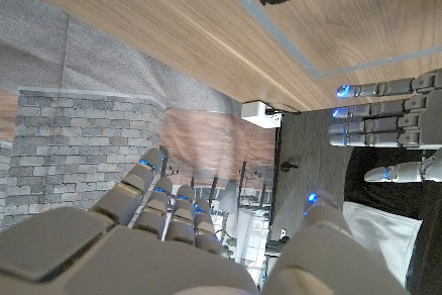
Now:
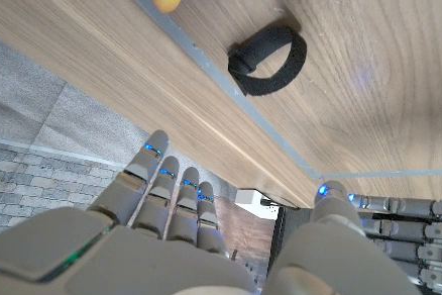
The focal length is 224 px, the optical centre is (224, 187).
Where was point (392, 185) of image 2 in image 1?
[385, 71]
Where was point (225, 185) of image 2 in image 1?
[230, 102]
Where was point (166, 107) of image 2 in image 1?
[176, 27]
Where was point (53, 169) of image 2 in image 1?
[84, 109]
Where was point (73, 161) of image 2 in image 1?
[97, 98]
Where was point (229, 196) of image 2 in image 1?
[234, 112]
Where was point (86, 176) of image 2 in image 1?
[111, 111]
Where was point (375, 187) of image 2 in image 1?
[371, 76]
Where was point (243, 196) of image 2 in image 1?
[249, 109]
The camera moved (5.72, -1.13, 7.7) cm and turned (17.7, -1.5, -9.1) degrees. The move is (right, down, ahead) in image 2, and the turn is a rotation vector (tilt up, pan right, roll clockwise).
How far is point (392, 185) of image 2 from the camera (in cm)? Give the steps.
Same point in image 1: (385, 71)
Lens distortion: small, but non-square pixels can throw off triangulation
Estimated depth ≈ 40.7 cm
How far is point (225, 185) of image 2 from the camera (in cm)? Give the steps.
Same point in image 1: (230, 102)
Lens distortion: small, but non-square pixels can throw off triangulation
Estimated depth ≈ 69.5 cm
